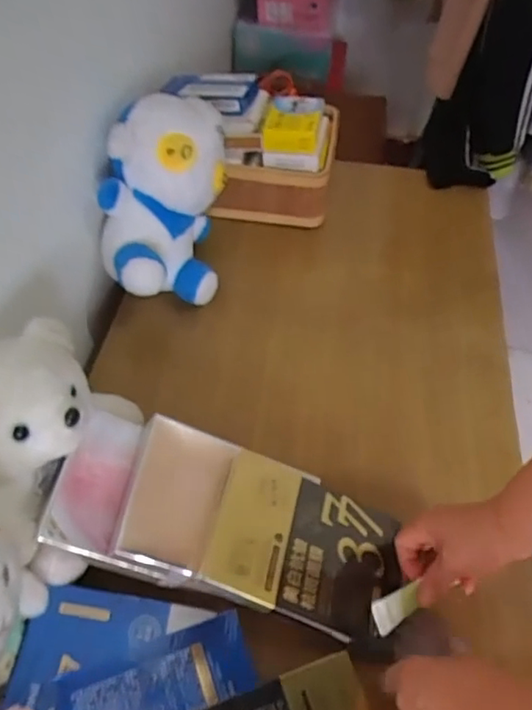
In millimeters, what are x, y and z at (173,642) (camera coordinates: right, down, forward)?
(-76, 236, 473)

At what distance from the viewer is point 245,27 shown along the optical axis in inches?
56.67

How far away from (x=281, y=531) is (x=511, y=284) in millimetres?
1120

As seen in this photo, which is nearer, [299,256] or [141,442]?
[141,442]

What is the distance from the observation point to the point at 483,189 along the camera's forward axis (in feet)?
3.04

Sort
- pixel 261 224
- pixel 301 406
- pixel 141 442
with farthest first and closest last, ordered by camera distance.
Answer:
pixel 261 224 > pixel 301 406 > pixel 141 442

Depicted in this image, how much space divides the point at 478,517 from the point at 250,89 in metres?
0.68

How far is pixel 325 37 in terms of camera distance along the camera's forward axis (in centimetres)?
151.4

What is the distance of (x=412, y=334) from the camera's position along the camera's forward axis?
0.78 metres

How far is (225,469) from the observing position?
1.715ft

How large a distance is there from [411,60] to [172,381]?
3.382 ft

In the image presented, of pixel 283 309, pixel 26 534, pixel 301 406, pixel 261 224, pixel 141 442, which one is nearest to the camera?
pixel 26 534

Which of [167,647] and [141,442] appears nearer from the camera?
[167,647]

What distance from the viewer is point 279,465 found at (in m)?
0.56

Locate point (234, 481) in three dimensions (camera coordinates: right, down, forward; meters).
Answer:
(-0.028, 0.113, 0.519)

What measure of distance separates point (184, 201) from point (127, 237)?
0.275 feet

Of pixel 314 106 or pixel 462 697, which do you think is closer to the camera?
pixel 462 697

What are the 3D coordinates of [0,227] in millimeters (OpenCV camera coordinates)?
(-597, -286, 1295)

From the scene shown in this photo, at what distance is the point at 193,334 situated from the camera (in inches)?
29.54

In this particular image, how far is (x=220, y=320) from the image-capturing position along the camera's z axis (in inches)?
30.37

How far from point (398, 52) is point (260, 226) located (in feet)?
2.36

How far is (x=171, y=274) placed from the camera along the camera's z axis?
0.74m

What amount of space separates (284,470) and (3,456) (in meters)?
0.25
